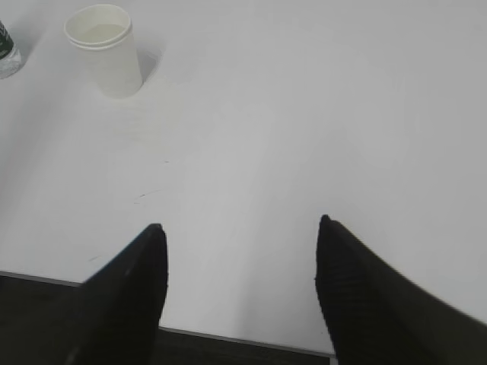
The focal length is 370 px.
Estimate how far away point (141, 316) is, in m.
0.09
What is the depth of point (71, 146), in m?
0.44
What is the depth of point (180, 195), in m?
0.40
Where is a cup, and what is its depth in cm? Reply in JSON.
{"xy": [103, 49], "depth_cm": 40.1}
